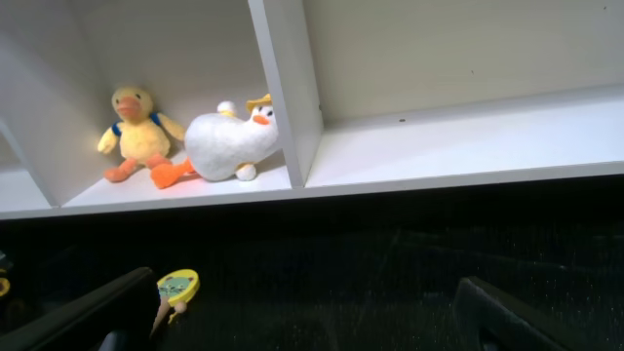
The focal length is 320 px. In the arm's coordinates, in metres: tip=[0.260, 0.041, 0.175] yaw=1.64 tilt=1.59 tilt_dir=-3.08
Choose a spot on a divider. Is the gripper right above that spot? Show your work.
Divider: pixel (288, 87)
Going straight down, the gripper lands: below the picture
Error right in the picture ~ -0.024 m
Error up in the picture ~ 0.244 m
Picture right, in the arm's axes = (cos(yaw), sin(yaw)) = (cos(1.64), sin(1.64)) = (-0.069, 0.998)
Picture up, in the arm's axes = (-sin(yaw), cos(yaw)) = (-0.998, -0.069)
Move = error right * picture right + error up * picture up = -0.024 * (-0.069, 0.998) + 0.244 * (-0.998, -0.069) = (-0.242, -0.041) m
Target = tip + move = (0.260, 0.041) + (-0.242, -0.041) = (0.018, 0.000) m
Distance to move = sqrt((-0.242)**2 + (-0.041)**2) = 0.245 m
Lined up (within 0.02 m)? 0.245 >= 0.02, so no
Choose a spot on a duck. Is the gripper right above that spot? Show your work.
Duck: pixel (138, 135)
Going straight down, the gripper lands: below the picture
Error right in the picture ~ -0.253 m
Error up in the picture ~ 0.338 m
Picture right, in the arm's axes = (cos(yaw), sin(yaw)) = (cos(1.64), sin(1.64)) = (-0.069, 0.998)
Picture up, in the arm's axes = (-sin(yaw), cos(yaw)) = (-0.998, -0.069)
Move = error right * picture right + error up * picture up = -0.253 * (-0.069, 0.998) + 0.338 * (-0.998, -0.069) = (-0.320, -0.276) m
Target = tip + move = (0.260, 0.041) + (-0.320, -0.276) = (-0.060, -0.235) m
Distance to move = sqrt((-0.320)**2 + (-0.276)**2) = 0.423 m
Lined up (within 0.02 m)? 0.423 >= 0.02, so no
